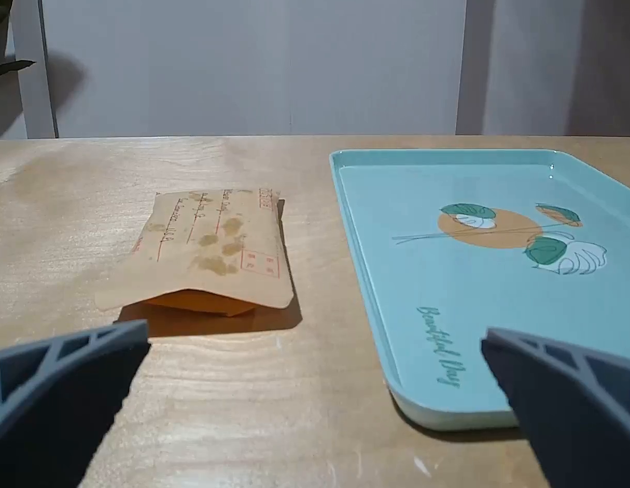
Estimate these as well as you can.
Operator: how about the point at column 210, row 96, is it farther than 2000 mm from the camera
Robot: No
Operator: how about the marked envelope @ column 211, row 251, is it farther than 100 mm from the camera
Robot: Yes
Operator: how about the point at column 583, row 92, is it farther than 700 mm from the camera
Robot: Yes
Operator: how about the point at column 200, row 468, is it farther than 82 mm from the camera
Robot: Yes
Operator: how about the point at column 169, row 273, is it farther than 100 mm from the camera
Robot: Yes
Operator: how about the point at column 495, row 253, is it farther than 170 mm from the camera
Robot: Yes
